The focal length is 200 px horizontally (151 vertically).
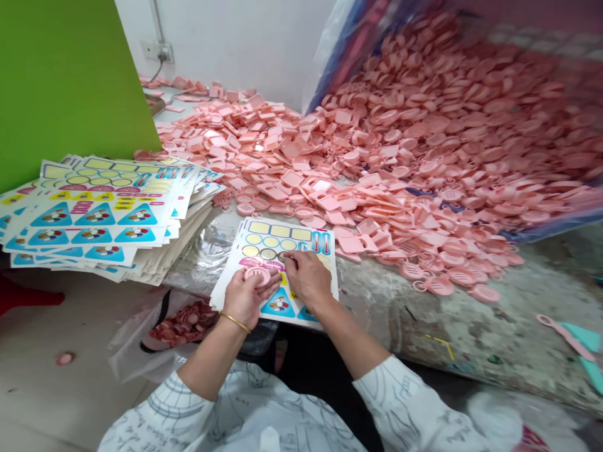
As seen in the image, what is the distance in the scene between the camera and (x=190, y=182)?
0.394 m

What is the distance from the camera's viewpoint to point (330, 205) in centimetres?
55.5

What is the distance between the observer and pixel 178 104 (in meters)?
0.852

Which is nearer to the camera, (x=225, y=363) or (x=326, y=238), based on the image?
(x=225, y=363)

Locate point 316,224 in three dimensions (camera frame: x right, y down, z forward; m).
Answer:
(0.035, -0.005, 0.539)

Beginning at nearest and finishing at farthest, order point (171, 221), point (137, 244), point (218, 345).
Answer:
point (218, 345) → point (137, 244) → point (171, 221)

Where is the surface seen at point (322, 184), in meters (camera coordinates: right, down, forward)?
(0.056, -0.156, 0.605)

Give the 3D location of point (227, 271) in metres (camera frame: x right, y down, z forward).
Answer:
(-0.142, 0.118, 0.365)

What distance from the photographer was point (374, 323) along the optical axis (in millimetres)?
404

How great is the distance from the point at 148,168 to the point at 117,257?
0.973ft

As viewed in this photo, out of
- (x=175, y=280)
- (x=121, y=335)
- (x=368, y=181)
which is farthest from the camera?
(x=368, y=181)

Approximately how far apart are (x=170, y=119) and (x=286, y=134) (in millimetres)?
503

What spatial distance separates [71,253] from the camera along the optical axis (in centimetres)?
23.5

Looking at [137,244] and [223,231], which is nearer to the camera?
[137,244]

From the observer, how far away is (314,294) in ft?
1.084

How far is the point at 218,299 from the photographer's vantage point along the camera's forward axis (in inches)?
13.06

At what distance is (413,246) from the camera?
0.555m

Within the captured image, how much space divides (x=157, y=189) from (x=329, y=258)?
0.408 meters

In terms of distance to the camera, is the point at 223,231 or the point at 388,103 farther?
the point at 388,103

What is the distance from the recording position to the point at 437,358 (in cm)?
40.0

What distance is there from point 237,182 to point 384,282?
1.624 feet

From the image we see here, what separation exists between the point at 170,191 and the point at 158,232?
0.422ft

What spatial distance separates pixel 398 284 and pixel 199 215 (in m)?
0.488
